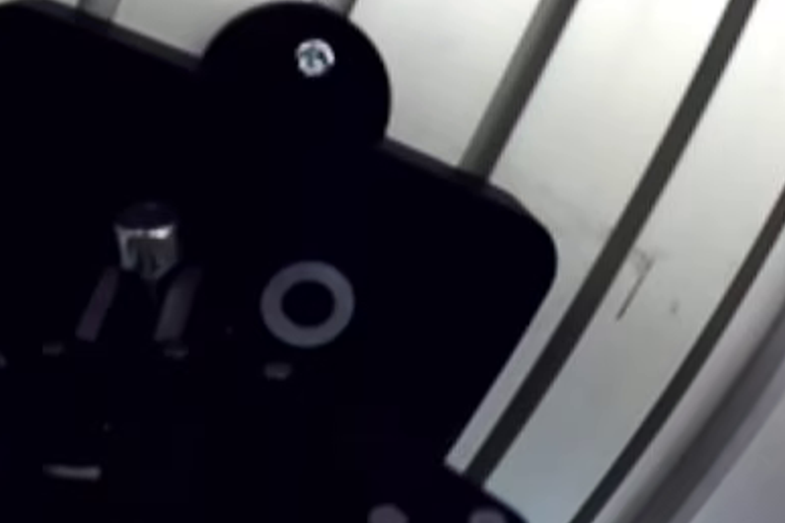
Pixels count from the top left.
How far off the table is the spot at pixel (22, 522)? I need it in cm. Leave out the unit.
10.7

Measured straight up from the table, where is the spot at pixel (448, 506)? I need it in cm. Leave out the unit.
10.1

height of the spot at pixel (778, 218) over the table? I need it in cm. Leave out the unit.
0.0

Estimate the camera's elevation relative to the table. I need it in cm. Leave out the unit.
17.9

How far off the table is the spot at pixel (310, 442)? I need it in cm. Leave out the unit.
8.4

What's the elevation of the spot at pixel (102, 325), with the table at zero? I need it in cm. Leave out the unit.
4.4

